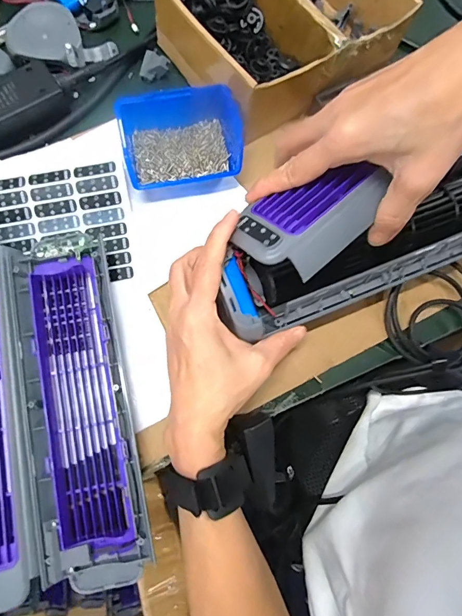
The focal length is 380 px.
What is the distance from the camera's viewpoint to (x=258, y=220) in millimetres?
285

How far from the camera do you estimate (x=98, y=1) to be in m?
0.43

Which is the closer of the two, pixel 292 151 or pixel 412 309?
pixel 292 151

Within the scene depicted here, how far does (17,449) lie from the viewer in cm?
28.2

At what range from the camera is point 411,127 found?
243 millimetres

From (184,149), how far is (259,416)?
27.0 centimetres

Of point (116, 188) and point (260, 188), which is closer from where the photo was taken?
point (260, 188)

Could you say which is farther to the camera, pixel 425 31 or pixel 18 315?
pixel 425 31

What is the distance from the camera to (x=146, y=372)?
335 millimetres

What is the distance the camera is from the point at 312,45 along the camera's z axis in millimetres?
400

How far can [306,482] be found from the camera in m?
0.38

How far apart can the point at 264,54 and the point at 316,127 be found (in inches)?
8.12

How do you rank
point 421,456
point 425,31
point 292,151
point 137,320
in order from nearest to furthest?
point 421,456 → point 292,151 → point 137,320 → point 425,31

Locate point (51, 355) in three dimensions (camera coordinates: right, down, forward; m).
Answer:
(-0.159, 0.043, 0.322)

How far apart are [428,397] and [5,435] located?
434 millimetres

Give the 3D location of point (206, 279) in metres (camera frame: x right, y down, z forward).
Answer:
(-0.019, -0.019, 0.270)

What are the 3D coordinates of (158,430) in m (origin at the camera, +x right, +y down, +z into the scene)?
(-0.064, 0.107, 0.322)

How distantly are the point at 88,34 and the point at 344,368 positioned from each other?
45.8 centimetres

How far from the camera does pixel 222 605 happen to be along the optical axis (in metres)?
0.25

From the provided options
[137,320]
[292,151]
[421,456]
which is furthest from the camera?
[137,320]

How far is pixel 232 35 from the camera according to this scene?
432 mm

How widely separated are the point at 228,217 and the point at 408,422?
0.27m

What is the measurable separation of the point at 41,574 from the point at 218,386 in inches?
7.38
